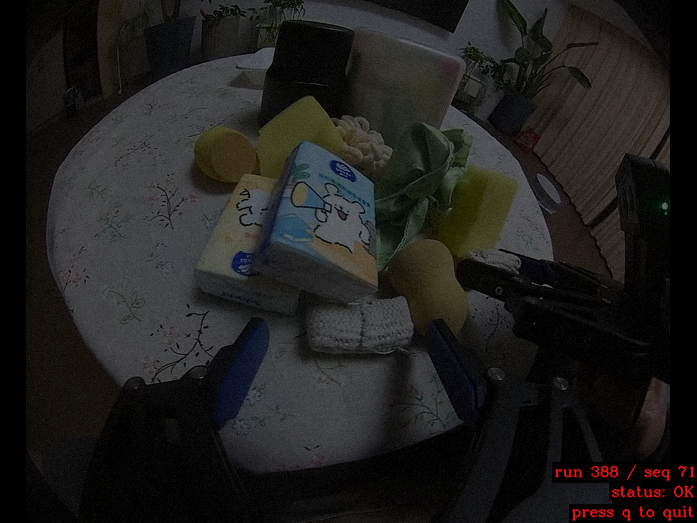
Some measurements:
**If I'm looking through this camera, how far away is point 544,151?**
77.9 inches

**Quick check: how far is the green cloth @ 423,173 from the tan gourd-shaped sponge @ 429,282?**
2.6 inches

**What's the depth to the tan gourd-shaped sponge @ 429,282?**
4.9 inches

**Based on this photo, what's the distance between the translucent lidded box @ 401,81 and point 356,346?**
8.2 inches

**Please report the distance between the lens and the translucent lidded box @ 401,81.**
6.8 inches

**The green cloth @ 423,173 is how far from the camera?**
5.5 inches

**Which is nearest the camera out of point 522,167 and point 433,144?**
Point 433,144

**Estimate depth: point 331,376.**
4.4 inches

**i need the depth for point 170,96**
8.9 inches

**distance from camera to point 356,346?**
4.3 inches

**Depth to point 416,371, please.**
4.8 inches

